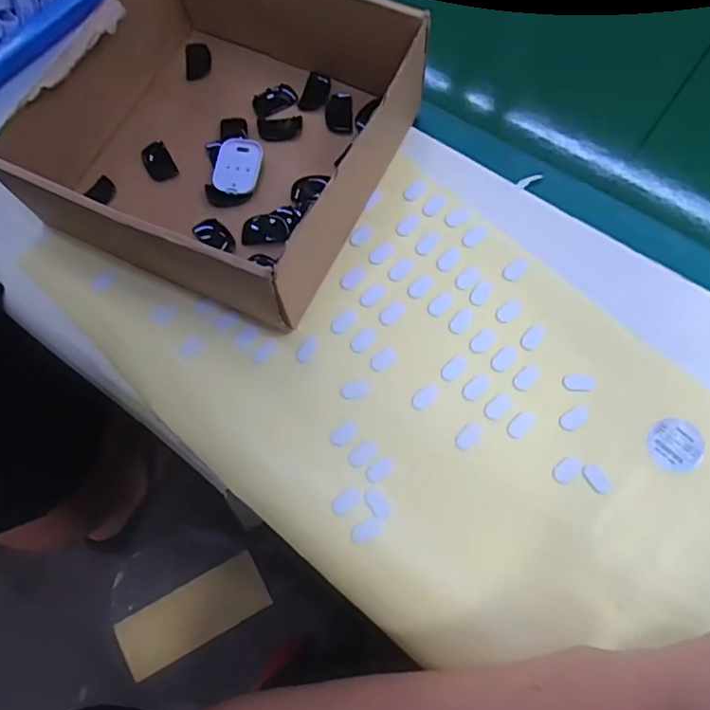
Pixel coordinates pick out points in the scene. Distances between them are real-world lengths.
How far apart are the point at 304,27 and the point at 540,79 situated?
1241 mm

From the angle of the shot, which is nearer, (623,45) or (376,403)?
(376,403)

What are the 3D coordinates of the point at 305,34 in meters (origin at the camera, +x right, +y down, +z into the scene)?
(-0.034, -0.222, 0.412)

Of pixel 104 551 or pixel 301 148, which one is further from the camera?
pixel 104 551

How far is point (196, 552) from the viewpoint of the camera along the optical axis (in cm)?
103.5

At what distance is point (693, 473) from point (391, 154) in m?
0.272

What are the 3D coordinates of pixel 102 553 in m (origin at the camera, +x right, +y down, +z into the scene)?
(-0.460, 0.362, 1.039)

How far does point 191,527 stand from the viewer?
102.9cm

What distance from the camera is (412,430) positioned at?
1.100ft

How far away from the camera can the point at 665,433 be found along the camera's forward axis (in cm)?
33.0

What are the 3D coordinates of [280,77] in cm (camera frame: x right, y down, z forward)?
(-5.5, -20.4, 43.5)

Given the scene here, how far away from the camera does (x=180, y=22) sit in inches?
17.39

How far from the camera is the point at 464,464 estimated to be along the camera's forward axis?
327 mm

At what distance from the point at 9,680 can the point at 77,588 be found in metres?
0.167

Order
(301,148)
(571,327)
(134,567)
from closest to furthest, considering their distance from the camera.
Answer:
(571,327)
(301,148)
(134,567)

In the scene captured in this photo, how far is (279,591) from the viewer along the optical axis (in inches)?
39.90

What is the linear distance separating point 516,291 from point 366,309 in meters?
0.094

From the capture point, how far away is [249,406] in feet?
1.120

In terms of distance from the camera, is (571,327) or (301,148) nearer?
(571,327)

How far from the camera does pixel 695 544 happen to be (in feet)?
1.011

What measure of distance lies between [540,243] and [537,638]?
23.5 centimetres

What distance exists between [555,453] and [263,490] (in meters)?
0.167

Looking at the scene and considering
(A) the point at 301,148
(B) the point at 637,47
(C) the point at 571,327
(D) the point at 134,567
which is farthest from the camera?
(B) the point at 637,47
